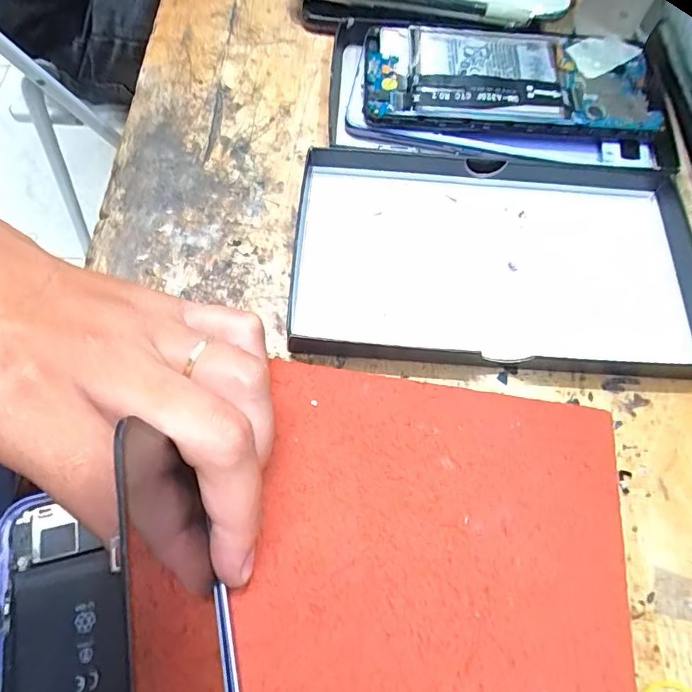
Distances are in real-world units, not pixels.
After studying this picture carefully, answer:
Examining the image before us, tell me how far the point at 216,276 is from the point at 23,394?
0.344ft

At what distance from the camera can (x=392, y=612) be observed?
0.538 ft

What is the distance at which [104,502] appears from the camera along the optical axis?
12.7cm

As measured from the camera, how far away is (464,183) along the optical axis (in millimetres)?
238

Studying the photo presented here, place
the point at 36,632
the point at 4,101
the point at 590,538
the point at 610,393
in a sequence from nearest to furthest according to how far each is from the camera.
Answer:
the point at 36,632, the point at 590,538, the point at 610,393, the point at 4,101

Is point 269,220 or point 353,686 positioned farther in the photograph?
point 269,220

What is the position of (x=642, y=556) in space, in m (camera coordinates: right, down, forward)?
(0.110, 0.078, 0.178)

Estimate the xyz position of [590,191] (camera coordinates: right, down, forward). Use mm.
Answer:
(121, -76, 237)

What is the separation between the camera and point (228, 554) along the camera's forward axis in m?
0.152

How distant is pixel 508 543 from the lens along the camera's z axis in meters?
0.174

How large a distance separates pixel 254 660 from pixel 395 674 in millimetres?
46

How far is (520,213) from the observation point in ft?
0.767

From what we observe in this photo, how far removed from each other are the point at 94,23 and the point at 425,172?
0.523 meters

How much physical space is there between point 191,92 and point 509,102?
0.561ft

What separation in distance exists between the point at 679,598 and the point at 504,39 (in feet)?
0.885

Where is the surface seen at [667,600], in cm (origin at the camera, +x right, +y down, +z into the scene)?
(11.5, 9.1, 17.2)

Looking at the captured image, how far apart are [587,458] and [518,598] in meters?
0.059

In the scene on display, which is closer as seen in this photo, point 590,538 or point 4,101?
point 590,538

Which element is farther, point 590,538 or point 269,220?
point 269,220

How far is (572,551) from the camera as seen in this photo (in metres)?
0.173

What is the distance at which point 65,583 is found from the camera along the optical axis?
0.521 feet

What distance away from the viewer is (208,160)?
0.815ft

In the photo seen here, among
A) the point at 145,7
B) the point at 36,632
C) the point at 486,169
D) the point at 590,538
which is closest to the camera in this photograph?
the point at 36,632
